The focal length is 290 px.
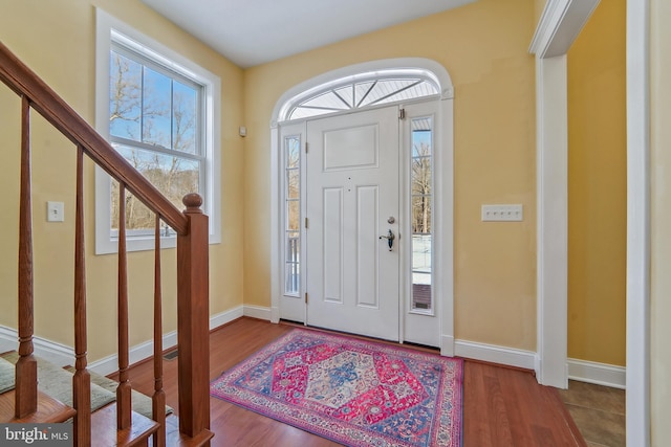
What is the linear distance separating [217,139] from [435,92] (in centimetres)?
206

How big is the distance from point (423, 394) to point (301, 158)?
221cm

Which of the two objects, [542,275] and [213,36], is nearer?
[542,275]

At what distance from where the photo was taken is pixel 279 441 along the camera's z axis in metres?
1.43

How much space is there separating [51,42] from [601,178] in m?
3.53

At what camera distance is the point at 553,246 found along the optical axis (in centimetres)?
185

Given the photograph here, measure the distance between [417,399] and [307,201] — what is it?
187cm

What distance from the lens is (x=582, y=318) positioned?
1945mm

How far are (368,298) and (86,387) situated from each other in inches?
81.3

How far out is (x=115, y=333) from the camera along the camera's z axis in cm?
206

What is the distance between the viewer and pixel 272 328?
9.35 feet

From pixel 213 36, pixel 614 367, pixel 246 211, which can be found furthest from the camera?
pixel 246 211

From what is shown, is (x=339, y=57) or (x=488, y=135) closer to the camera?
(x=488, y=135)

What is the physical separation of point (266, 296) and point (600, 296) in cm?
275

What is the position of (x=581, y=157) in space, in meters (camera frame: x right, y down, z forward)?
(1.64, -0.44, 1.91)

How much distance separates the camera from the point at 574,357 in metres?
1.96

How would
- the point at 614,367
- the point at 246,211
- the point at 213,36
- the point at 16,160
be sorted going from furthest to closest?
1. the point at 246,211
2. the point at 213,36
3. the point at 614,367
4. the point at 16,160

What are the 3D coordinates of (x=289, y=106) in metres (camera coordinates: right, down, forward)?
(-0.48, -1.22, 3.00)

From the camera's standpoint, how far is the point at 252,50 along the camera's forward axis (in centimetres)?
283

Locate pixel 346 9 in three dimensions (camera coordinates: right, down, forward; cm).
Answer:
(9, -169, 228)

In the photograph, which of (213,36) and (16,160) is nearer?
(16,160)

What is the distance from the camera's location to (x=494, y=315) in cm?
215

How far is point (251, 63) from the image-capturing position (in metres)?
3.05
